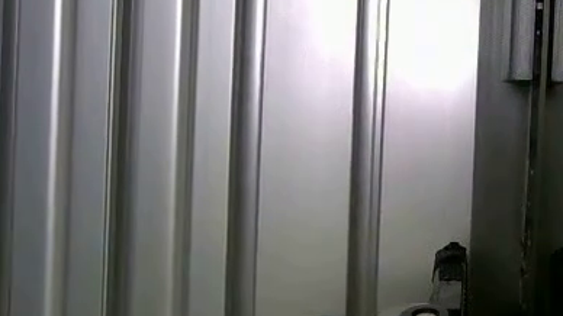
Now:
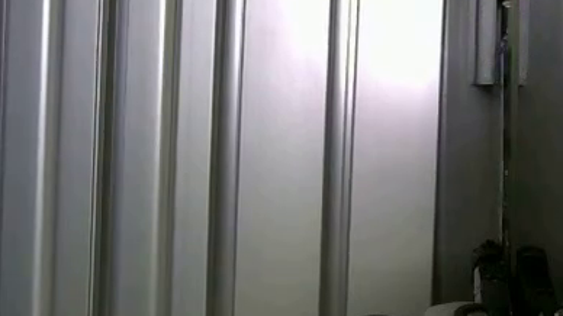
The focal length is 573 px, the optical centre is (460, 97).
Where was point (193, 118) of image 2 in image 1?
[212, 118]
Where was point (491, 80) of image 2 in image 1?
[528, 76]
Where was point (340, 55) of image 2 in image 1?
[367, 52]
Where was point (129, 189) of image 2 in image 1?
[147, 192]
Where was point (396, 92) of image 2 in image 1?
[427, 92]
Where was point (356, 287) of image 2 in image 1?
[383, 301]
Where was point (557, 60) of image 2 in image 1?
out of view
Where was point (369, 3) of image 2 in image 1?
out of view
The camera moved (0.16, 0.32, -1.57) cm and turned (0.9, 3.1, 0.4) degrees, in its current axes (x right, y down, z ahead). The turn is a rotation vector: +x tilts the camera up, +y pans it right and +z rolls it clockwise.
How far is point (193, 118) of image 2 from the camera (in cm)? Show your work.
In image 1: (212, 118)
Lens distortion: small
Without the rotation = (212, 118) rotated by (-0.9, -3.1, -0.4) degrees = (174, 130)
Disparity in x = 174 - 193 = -19 px
Pixels from centre = 174 - 460 = -286 px
Depth = (focal length * move right - pixels from centre * move ahead) / disparity = (573 * 0.16 - (-286) * (-1.57)) / (-19) = (91.68 - 449.02) / (-19) = -357.34 / (-19) = 18.8 cm
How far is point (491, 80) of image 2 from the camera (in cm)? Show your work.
In image 1: (528, 76)
Lens distortion: small
Without the rotation = (528, 76) rotated by (-0.9, -3.1, -0.4) degrees = (497, 85)
Disparity in x = 497 - 491 = 6 px, too small to triangulate
Depth ~ 18.1 cm
